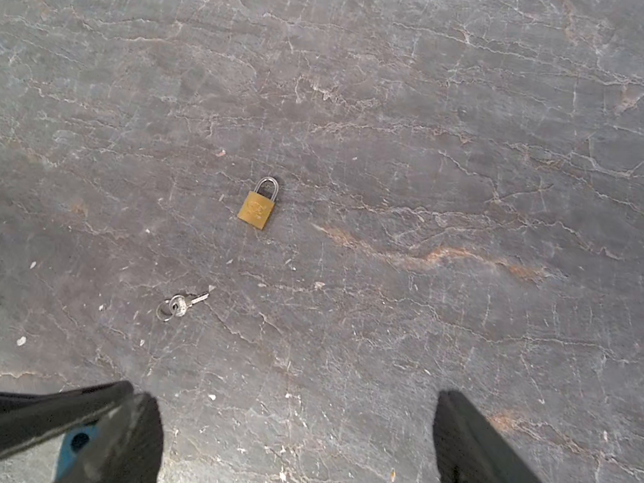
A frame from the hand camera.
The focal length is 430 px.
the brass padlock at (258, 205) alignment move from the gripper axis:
2.9 cm to the left / 9.2 cm down.
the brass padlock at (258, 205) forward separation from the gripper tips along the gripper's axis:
25.1 cm.
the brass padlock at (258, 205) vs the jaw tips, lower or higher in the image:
Higher.
